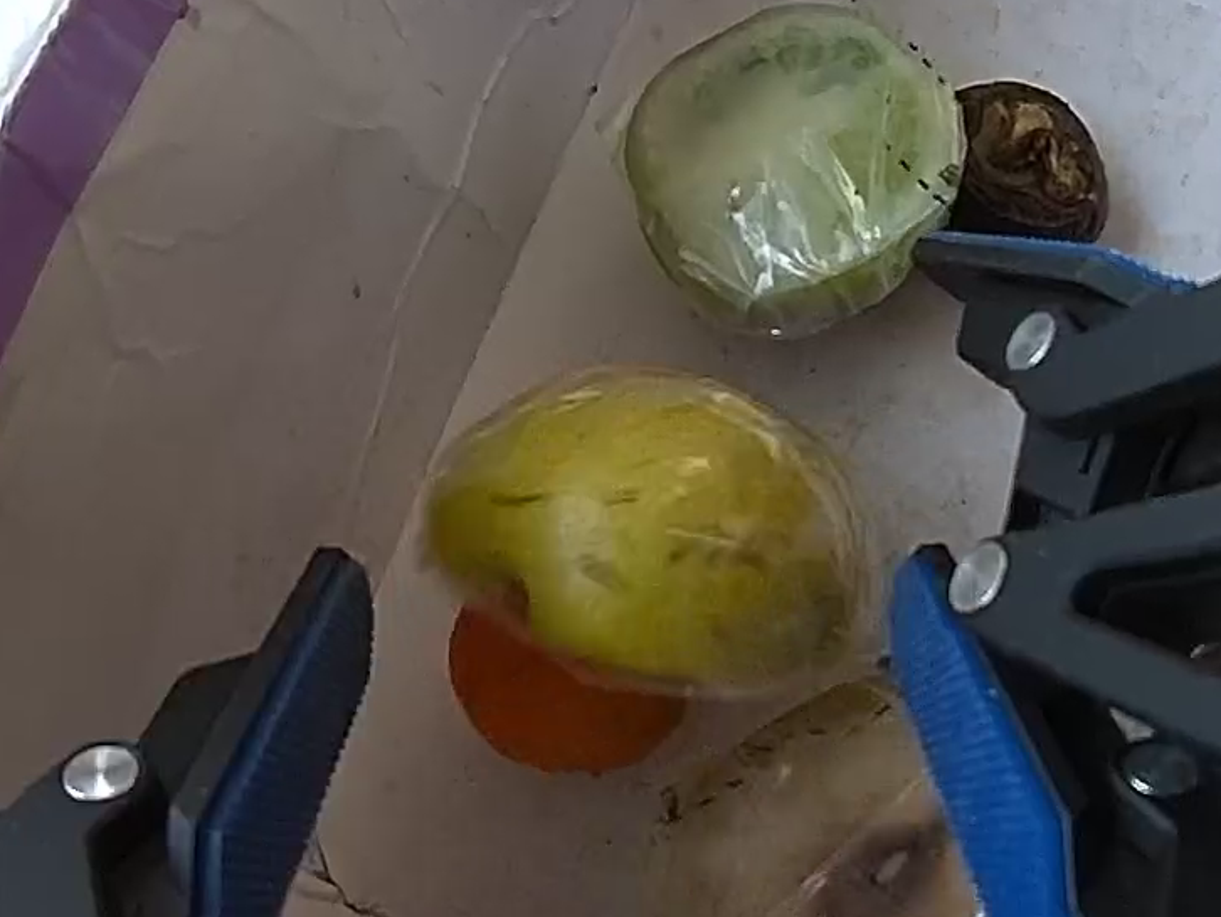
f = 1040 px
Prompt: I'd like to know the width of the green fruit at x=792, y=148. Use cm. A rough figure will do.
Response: 6 cm

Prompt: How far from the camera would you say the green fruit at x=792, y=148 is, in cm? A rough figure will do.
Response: 17 cm

